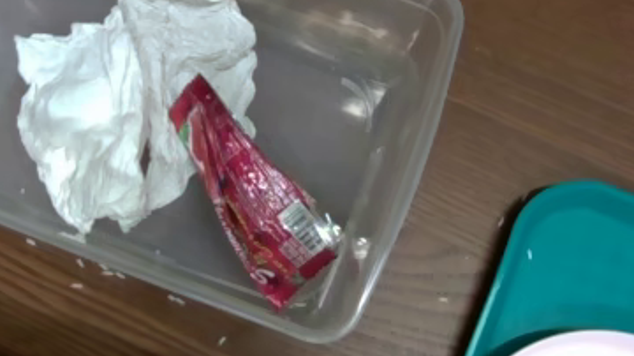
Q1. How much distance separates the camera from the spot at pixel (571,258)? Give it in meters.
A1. 0.37 m.

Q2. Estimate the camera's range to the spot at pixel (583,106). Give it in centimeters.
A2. 40 cm.

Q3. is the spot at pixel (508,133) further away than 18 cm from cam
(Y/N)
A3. Y.

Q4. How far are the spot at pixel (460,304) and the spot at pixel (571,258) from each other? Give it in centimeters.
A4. 8 cm.

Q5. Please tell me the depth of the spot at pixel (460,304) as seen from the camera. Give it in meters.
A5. 0.36 m.

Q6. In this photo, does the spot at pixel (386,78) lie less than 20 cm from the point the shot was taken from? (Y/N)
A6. N.

